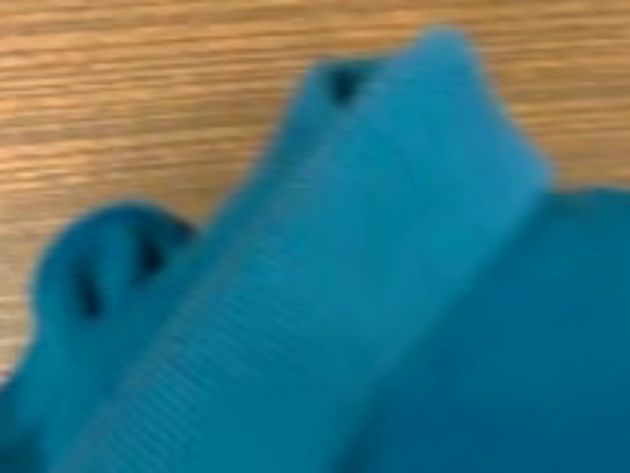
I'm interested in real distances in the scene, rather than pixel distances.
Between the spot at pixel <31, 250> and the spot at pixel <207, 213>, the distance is 0.037 meters.
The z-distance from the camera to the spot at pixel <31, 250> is 0.203 meters.
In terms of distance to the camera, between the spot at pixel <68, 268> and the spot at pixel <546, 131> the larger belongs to the spot at pixel <546, 131>.
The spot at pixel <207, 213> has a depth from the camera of 0.209 meters.
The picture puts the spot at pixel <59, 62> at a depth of 0.218 meters.
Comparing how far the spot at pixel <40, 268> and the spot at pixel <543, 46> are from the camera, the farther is the spot at pixel <543, 46>.
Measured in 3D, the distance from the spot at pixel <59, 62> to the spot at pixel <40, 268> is 0.049 meters.
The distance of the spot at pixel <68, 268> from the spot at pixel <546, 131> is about 0.109 meters.
